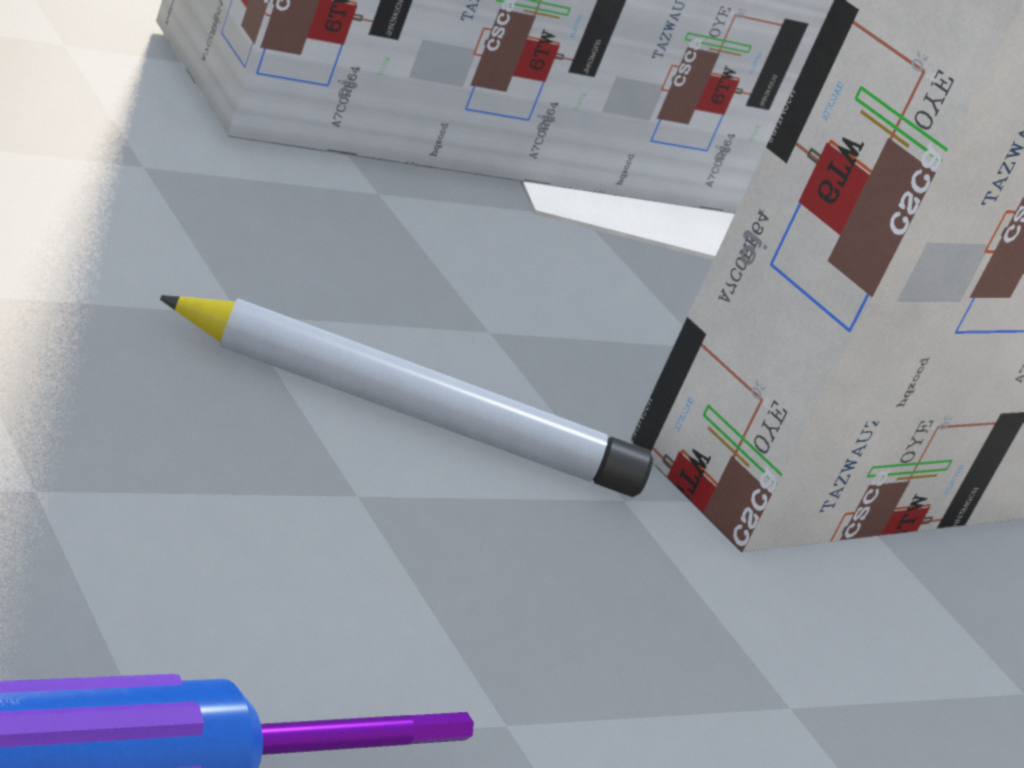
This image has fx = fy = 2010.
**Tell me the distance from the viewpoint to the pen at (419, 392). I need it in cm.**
Roughly 36.5 centimetres from the viewpoint.

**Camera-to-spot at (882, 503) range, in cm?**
Looks like 38.9 centimetres.

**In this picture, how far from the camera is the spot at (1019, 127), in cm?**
That's 34.1 centimetres.

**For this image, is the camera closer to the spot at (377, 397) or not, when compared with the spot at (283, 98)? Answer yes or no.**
Yes.

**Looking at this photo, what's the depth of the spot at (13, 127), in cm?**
Depth: 41.3 centimetres.

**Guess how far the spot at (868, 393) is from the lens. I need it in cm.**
The camera is 36.3 centimetres from the spot at (868, 393).

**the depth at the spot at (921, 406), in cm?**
Depth: 37.6 centimetres.

